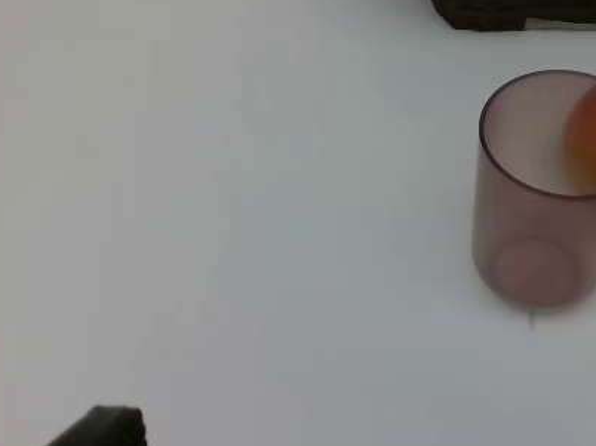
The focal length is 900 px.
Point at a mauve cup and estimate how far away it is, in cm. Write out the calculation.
Position in the image: (567, 142)
Opposite edges: (556, 305), (570, 72)
Apparent span = √((570 − 556)² + (305 − 72)²) = 233 px
True span ≈ 10.5 cm
Depth = focal length × true span ÷ apparent span = 900 × 10.5 ÷ 233 = 40.6 cm
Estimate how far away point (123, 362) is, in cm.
41.6
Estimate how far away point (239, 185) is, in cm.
47.4
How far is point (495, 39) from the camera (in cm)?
53.3
